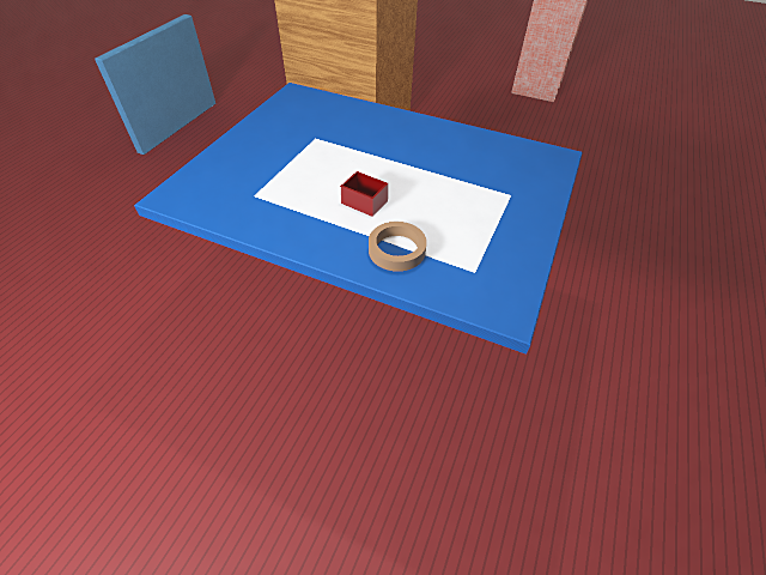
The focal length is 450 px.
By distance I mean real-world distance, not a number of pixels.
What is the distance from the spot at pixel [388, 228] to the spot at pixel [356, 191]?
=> about 10.2 cm
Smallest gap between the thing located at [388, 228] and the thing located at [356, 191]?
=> about 4.9 cm
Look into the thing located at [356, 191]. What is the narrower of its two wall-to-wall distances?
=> about 5.0 cm
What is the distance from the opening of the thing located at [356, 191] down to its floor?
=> about 4.0 cm
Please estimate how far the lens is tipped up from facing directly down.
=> about 40°
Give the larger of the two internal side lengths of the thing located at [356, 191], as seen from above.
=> about 6.7 cm
